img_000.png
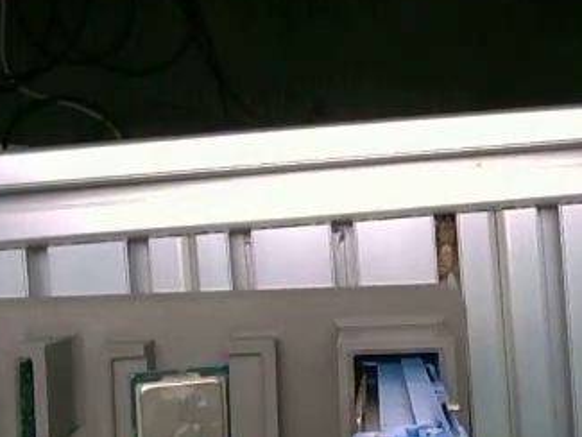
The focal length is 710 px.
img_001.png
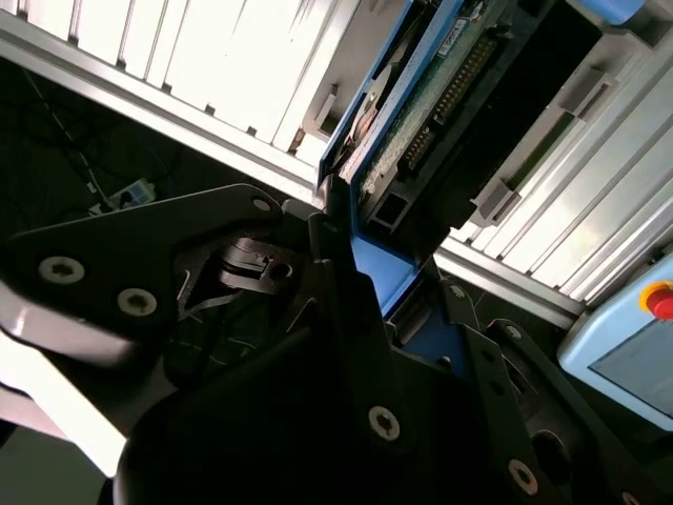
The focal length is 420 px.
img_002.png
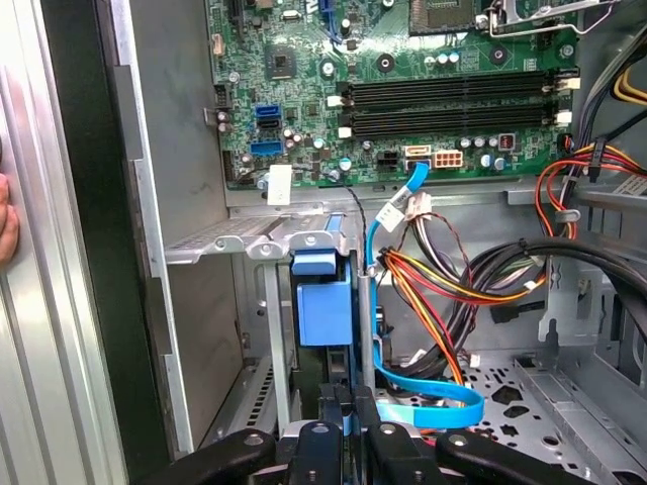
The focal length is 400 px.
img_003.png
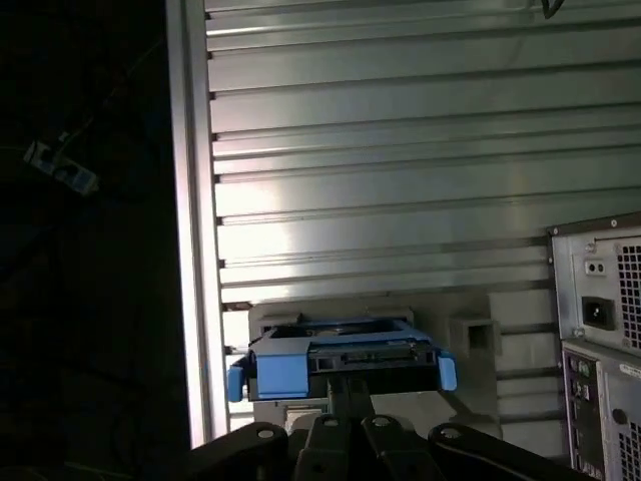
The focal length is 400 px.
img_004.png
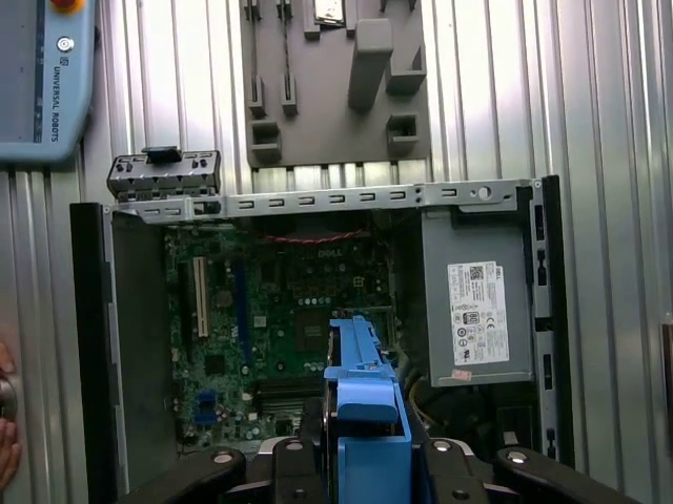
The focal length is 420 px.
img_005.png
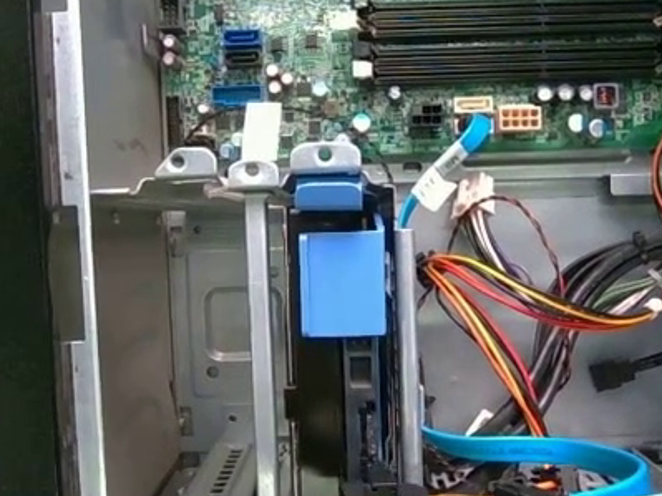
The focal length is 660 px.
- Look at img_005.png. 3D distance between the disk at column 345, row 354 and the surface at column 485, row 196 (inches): 6
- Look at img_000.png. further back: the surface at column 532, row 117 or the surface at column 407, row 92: surface at column 407, row 92
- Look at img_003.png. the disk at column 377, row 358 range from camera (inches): 8
